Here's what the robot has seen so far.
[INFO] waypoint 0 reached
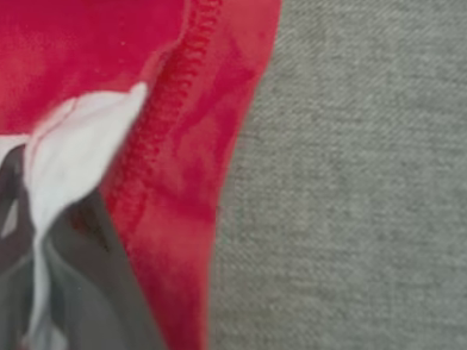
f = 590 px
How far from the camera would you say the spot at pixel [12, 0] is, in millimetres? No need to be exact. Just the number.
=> 108
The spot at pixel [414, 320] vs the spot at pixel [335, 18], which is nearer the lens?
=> spot at pixel [414, 320]
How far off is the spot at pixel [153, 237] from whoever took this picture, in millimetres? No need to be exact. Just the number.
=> 98
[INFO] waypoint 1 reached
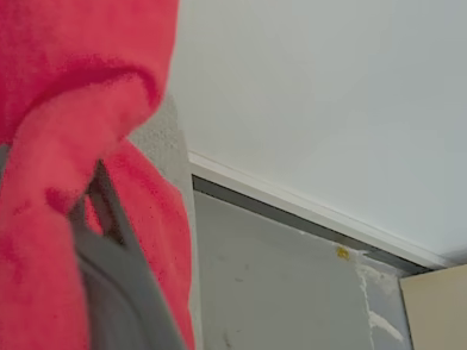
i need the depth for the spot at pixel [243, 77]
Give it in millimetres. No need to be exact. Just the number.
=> 548
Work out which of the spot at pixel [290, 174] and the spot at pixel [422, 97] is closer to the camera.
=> spot at pixel [422, 97]
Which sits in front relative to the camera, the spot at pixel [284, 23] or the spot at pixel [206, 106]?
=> spot at pixel [284, 23]
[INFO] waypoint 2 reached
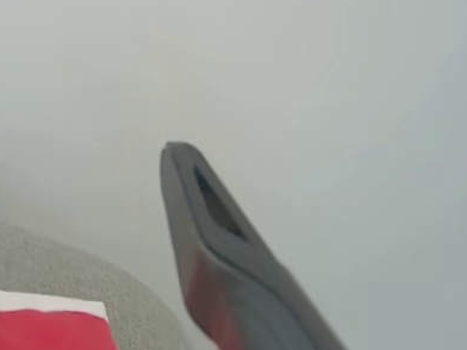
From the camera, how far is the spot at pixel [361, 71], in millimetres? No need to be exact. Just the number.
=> 489
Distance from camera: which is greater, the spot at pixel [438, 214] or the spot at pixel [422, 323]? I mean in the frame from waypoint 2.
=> spot at pixel [422, 323]
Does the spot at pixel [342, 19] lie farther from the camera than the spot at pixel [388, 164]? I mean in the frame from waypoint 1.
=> No
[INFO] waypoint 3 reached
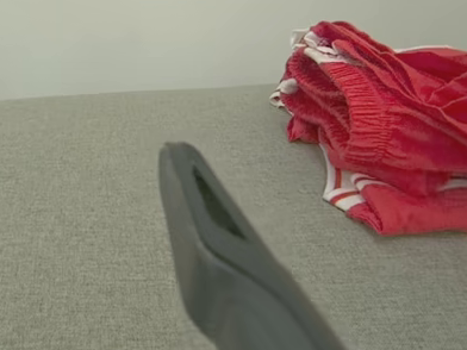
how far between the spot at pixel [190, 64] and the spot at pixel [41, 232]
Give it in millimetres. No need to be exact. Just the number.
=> 415
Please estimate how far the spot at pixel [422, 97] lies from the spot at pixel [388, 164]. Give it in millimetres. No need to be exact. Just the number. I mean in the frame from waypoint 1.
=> 111
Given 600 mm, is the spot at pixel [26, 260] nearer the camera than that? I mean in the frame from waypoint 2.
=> Yes
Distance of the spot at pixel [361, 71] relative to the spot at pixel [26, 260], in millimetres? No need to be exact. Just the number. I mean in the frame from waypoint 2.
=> 297
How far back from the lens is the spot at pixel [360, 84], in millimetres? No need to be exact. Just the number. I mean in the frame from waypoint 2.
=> 496
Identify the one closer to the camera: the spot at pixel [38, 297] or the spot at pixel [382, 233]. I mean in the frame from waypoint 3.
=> spot at pixel [38, 297]
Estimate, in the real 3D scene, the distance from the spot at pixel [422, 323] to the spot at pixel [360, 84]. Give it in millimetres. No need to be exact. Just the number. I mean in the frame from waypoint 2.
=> 332
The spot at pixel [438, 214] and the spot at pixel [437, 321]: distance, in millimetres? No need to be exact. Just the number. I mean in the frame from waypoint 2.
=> 166
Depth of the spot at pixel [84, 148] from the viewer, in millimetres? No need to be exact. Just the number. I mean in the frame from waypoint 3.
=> 391
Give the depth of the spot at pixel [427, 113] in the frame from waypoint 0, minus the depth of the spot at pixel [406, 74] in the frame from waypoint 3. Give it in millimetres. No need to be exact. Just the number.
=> -229
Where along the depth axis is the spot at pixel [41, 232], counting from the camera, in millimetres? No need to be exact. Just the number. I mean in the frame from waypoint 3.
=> 305
